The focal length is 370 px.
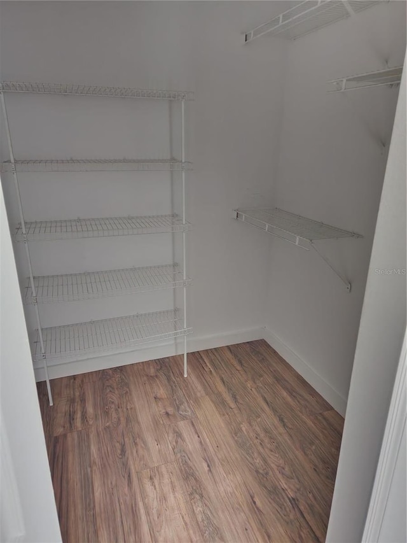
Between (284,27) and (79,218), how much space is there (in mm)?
1655

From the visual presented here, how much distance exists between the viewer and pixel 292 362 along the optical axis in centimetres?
267

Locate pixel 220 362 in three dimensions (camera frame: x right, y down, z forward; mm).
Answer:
(128, 664, 2711)

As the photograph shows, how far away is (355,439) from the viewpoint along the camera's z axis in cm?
121

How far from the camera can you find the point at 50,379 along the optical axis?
2.48 m

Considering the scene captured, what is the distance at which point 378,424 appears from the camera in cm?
111

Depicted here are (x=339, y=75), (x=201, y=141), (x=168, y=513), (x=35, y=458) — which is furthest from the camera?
(x=201, y=141)

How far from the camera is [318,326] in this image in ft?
7.77

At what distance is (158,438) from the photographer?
203cm

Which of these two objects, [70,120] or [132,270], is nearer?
[70,120]

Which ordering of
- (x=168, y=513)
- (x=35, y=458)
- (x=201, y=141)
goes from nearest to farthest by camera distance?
(x=35, y=458)
(x=168, y=513)
(x=201, y=141)

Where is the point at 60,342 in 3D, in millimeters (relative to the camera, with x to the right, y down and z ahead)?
(-922, 454, 2385)

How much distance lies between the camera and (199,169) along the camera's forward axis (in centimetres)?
243

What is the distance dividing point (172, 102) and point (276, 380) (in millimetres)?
1905

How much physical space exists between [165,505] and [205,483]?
0.69 feet

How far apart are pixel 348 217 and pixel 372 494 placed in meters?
1.36

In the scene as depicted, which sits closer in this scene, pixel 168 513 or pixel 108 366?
pixel 168 513

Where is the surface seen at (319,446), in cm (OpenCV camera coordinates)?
(62, 94, 199)

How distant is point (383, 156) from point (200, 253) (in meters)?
1.29

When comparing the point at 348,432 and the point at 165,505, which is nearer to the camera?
the point at 348,432

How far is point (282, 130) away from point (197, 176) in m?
0.68

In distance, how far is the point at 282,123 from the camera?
8.27ft

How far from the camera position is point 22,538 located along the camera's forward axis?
1.11 metres
